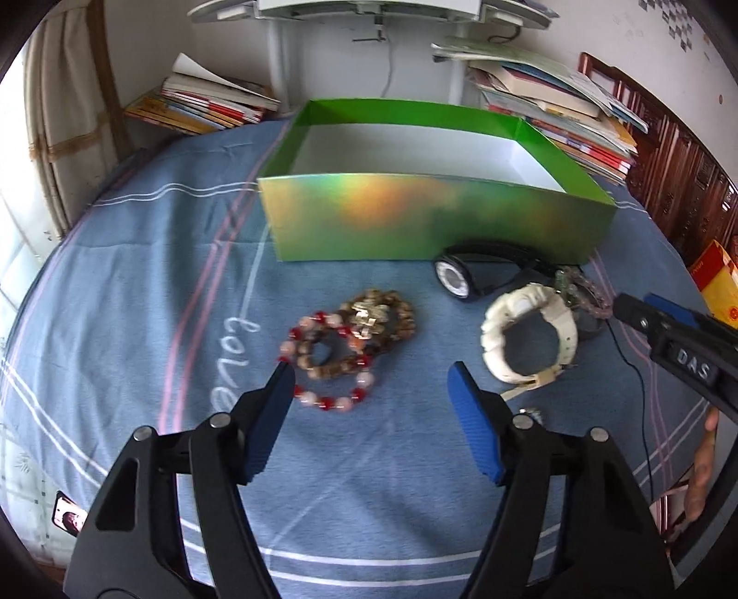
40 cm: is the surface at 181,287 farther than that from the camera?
No
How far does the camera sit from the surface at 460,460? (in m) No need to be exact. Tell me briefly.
Along the camera's viewing axis, the surface at 460,460 is 0.12 m out.
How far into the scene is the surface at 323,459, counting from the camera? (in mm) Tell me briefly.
The range from the camera to the surface at 323,459 is 126 mm.
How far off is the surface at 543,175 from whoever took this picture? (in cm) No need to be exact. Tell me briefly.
The range from the camera to the surface at 543,175 is 26 cm.
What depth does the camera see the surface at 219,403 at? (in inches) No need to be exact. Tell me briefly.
Seen from the camera, the surface at 219,403 lies at a depth of 6 in.
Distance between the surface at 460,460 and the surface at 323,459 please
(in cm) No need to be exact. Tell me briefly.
distance from the surface at 460,460 to the surface at 323,459 is roughly 7 cm
